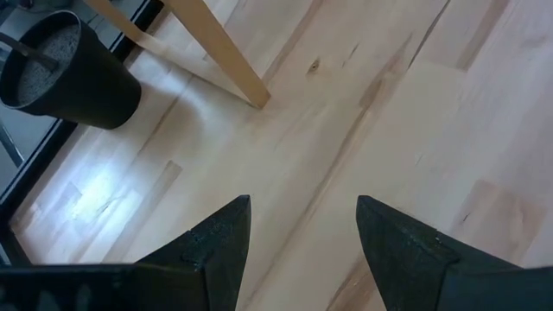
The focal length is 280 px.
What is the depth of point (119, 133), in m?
0.361
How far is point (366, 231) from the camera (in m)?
0.096
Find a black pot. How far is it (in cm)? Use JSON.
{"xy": [91, 98], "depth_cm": 30.7}
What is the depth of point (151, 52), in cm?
39.1
